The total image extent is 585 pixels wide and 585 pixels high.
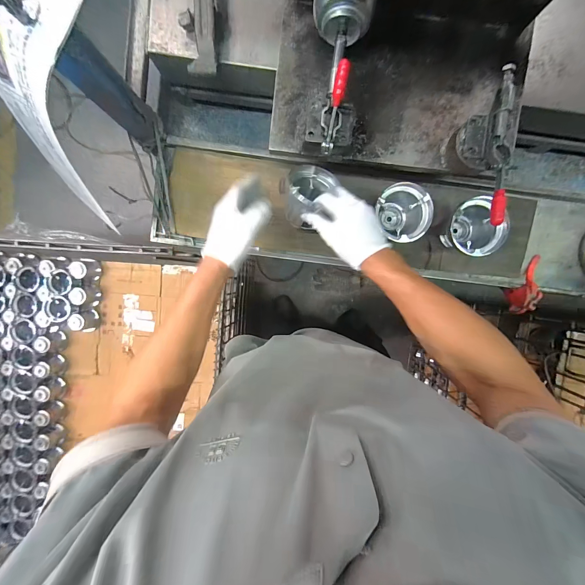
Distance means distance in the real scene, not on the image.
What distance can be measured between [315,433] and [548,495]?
147mm

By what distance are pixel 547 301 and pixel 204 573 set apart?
80.9cm

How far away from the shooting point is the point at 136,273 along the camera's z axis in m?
1.099

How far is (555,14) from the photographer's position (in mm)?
440

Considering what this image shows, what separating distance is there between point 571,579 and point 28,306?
4.602 feet

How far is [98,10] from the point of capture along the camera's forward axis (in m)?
1.436

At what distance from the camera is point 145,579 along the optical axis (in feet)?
0.459

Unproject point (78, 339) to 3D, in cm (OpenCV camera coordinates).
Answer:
(-83.8, 18.3, 110.6)

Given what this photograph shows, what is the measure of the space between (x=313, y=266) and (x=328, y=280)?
9.5 centimetres

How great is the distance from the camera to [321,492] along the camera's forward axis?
17.3 cm

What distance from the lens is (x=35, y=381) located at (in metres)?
1.039

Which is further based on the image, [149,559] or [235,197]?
[235,197]

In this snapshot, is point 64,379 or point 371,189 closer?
point 371,189

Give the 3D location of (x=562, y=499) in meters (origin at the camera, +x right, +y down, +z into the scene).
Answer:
(0.164, 0.126, 0.171)

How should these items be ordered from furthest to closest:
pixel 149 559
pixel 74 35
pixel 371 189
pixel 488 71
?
pixel 371 189
pixel 488 71
pixel 74 35
pixel 149 559

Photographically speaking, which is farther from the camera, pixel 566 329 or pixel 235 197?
pixel 566 329

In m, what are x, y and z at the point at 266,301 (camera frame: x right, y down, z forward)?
(-0.121, 0.044, 1.332)

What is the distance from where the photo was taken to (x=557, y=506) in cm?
16.8

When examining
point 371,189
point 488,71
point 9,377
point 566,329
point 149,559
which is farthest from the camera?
point 9,377

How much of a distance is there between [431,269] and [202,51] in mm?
527

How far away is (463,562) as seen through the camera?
0.470ft

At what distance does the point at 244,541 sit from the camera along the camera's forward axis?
152mm

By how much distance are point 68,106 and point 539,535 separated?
1672 millimetres
